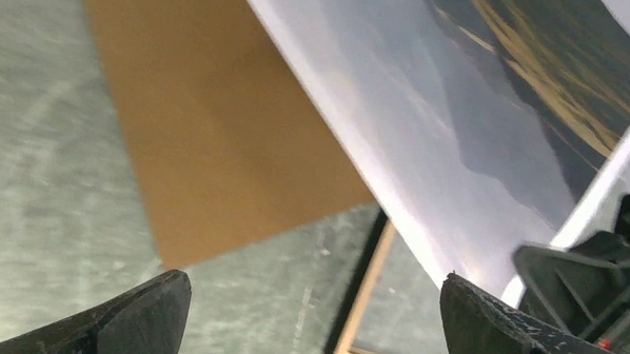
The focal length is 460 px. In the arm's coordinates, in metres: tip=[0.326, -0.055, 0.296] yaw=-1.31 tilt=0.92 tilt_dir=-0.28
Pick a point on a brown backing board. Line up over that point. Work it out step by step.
Brown backing board: at (243, 168)
Where the gripper would land: (136, 207)
Error right in the image ≈ 0.096 m
Error up in the image ≈ 0.033 m
Image right, in the arm's axes = (cos(yaw), sin(yaw)) = (cos(-1.31), sin(-1.31)) = (0.258, -0.966)
Image up, in the arm's axes = (-sin(yaw), cos(yaw)) = (0.966, 0.258)
Move = error right × image right + error up × image up = 0.096 × (0.258, -0.966) + 0.033 × (0.966, 0.258) = (0.057, -0.084) m
Target = tip + move = (0.326, -0.055) + (0.057, -0.084) = (0.383, -0.139) m
Distance to move = √(0.057² + (-0.084)²) = 0.102 m
Lined up to begin with (within 0.02 m)? 0.102 ≥ 0.02, so no
